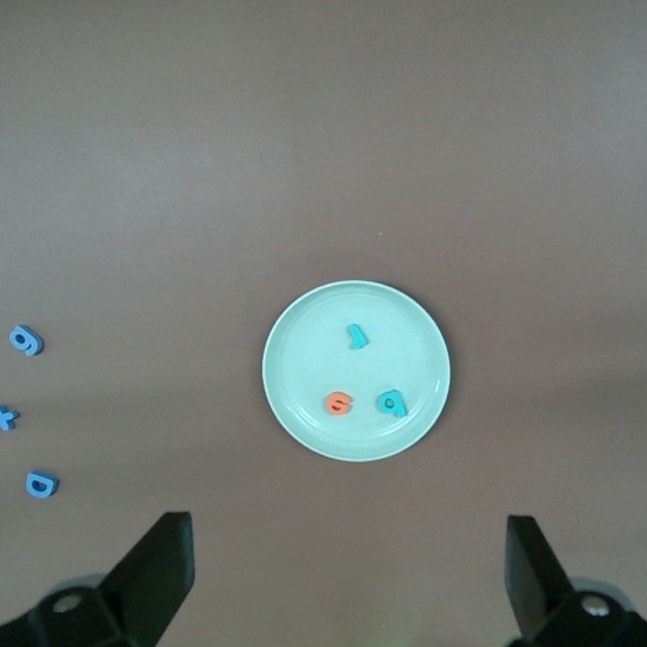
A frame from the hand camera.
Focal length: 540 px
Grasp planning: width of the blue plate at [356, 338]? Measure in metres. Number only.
0.198
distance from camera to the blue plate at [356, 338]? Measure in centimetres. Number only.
57.6
